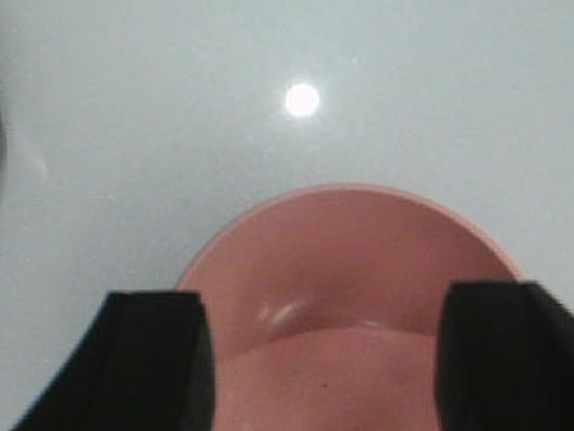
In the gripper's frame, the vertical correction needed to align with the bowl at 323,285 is 4 inches down.
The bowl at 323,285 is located 8 inches from the end effector's fingertips.
